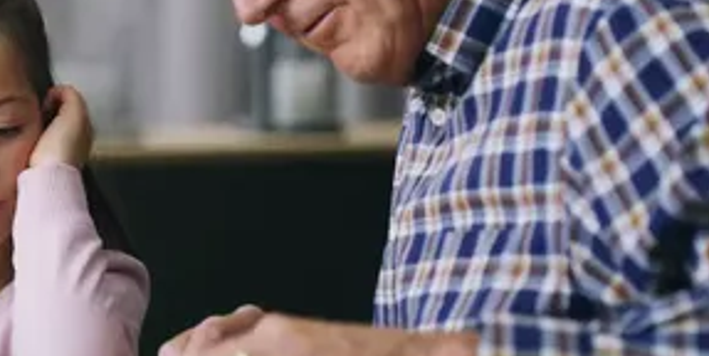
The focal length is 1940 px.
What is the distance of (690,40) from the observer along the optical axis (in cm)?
117

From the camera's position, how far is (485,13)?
140 cm

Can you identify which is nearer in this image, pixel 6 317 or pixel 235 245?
pixel 6 317

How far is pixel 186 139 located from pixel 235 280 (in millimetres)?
204

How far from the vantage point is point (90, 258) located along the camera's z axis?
161 cm

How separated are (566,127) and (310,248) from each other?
1.39m

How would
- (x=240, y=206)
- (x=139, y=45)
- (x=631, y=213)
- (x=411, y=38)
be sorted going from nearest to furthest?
1. (x=631, y=213)
2. (x=411, y=38)
3. (x=240, y=206)
4. (x=139, y=45)

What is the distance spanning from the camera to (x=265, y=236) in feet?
8.52

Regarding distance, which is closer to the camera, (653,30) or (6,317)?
(653,30)

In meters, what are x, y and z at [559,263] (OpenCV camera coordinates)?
(0.13, 0.06, 1.29)

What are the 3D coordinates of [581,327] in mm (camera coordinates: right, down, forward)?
(126, 83, 1102)

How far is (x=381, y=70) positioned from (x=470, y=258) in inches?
6.9

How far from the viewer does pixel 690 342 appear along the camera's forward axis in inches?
42.4

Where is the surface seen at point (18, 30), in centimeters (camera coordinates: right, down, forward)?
(-30, -13, 173)

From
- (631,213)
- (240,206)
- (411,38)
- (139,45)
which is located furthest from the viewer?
(139,45)

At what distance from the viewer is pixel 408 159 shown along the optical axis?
1.53 m

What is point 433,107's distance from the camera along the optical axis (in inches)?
58.5

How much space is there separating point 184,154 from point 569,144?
1.22 m

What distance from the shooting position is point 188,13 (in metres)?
2.98

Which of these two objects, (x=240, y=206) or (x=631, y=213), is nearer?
(x=631, y=213)

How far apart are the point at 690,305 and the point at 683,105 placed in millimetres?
122

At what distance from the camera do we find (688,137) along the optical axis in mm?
1135

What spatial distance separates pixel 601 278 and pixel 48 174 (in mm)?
578
